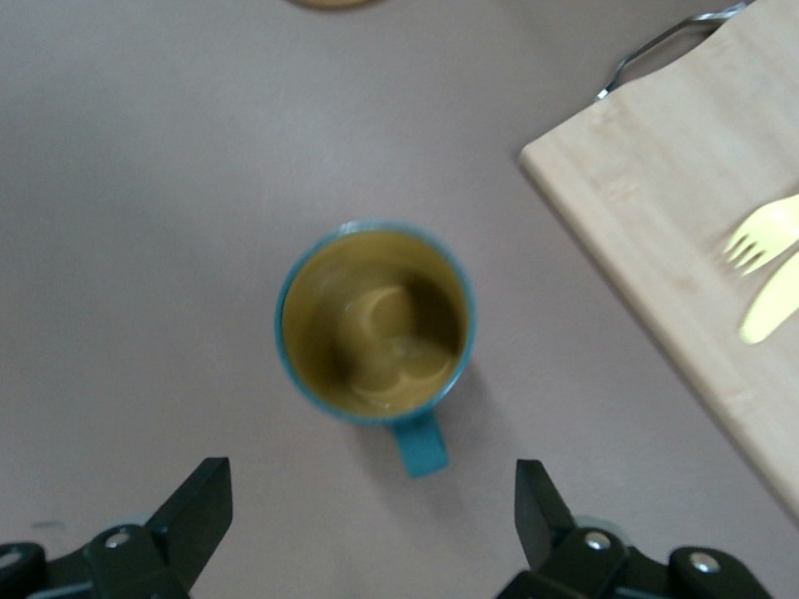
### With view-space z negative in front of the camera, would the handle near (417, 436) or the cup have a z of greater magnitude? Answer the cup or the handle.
the cup

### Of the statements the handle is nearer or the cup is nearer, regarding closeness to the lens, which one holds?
the handle is nearer

